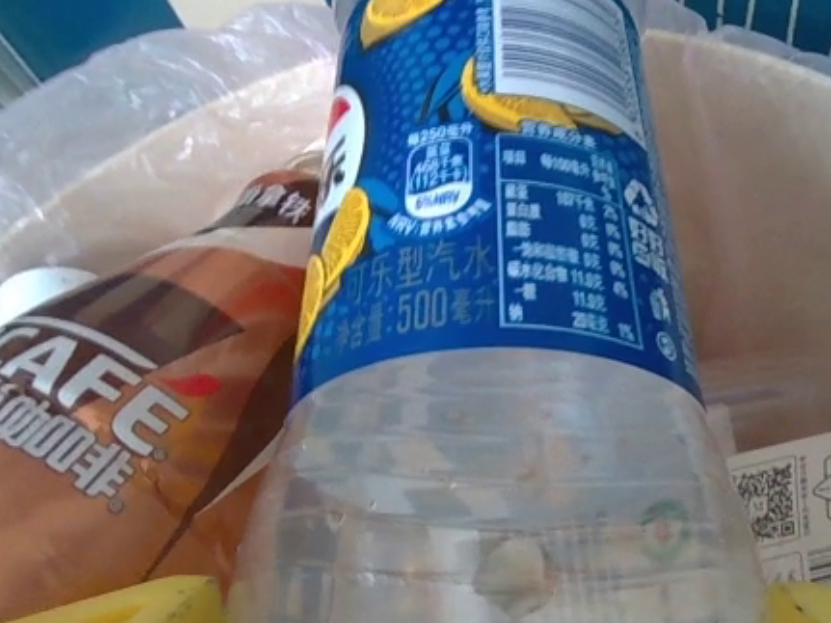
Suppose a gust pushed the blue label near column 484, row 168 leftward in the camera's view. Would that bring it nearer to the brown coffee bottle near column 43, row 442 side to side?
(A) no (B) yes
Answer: (B) yes
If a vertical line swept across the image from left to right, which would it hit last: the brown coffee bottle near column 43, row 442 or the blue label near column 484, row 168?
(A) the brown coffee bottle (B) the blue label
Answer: (B) the blue label
